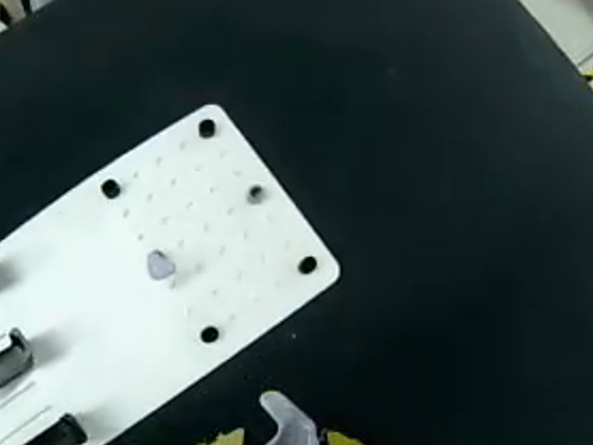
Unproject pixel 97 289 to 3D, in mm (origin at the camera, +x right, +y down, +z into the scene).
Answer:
(-133, 43, 278)

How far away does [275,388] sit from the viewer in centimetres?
29.2

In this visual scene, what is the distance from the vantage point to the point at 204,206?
1.002 feet

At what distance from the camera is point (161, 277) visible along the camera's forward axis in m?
0.26

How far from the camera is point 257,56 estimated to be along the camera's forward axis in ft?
1.16

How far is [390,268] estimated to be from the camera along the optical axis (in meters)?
0.33

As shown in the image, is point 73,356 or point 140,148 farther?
point 140,148

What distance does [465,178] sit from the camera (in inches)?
14.15

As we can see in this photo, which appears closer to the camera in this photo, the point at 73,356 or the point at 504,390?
the point at 73,356

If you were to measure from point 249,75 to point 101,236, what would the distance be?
0.552 ft

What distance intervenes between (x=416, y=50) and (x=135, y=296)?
1.040 ft

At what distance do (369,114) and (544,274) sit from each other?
207 mm

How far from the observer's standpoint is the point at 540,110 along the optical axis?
0.40 m

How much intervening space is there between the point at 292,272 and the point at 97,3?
294 millimetres

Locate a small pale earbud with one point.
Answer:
(279, 428)

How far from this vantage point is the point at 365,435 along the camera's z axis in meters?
0.29

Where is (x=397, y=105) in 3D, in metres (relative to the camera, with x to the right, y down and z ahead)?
(0.084, -0.099, 0.364)

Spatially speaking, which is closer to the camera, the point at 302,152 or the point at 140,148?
the point at 140,148
